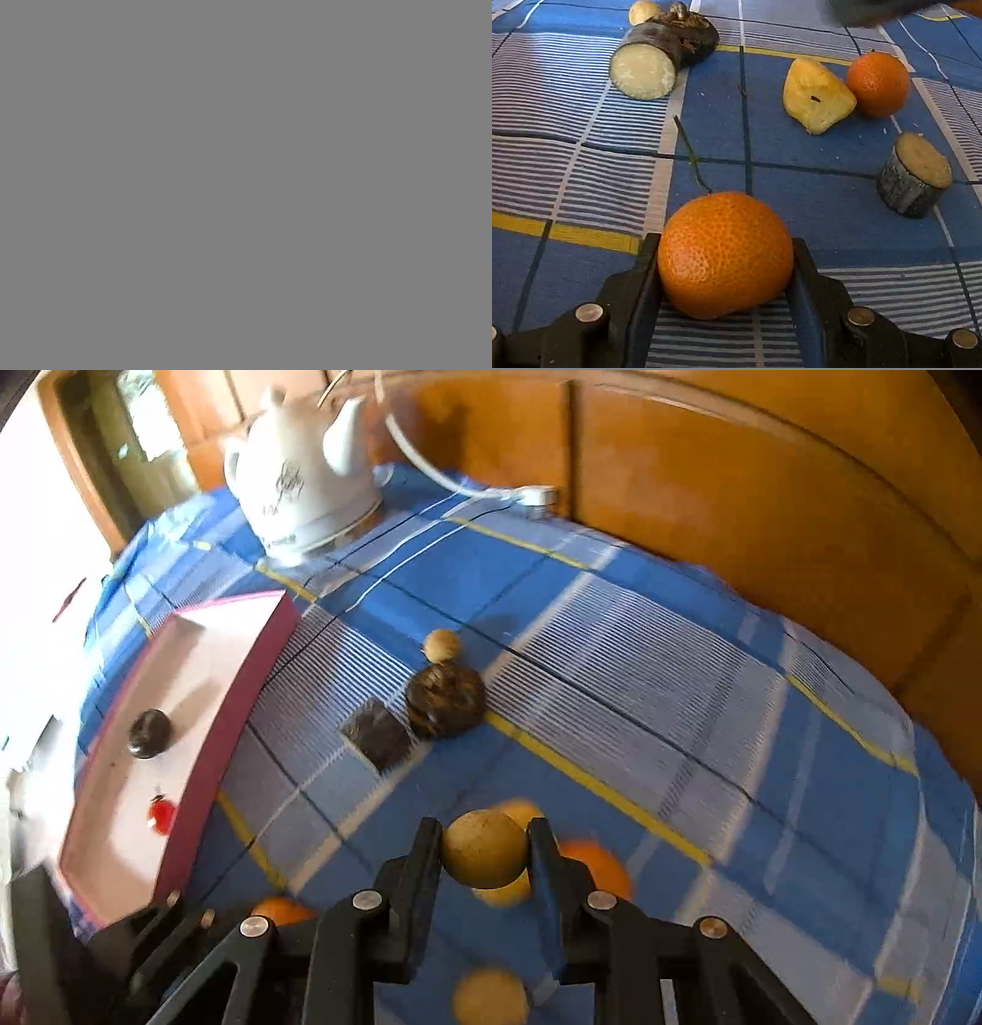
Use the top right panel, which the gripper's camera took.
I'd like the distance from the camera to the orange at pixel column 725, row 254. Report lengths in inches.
approx. 3.6 in
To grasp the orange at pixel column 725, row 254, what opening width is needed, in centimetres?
approx. 3.9 cm
